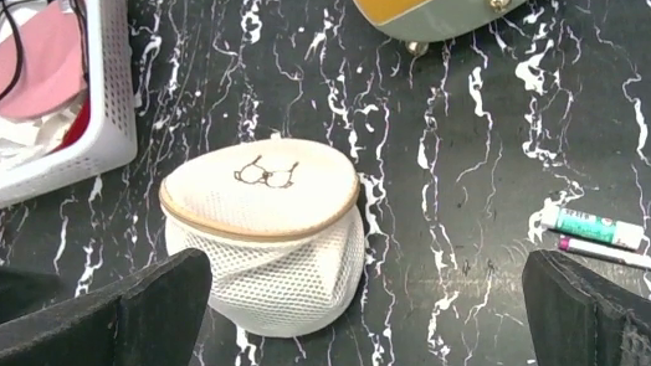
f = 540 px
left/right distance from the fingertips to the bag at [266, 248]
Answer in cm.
8.6 cm to the left.
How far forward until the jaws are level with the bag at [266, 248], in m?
0.150 m.
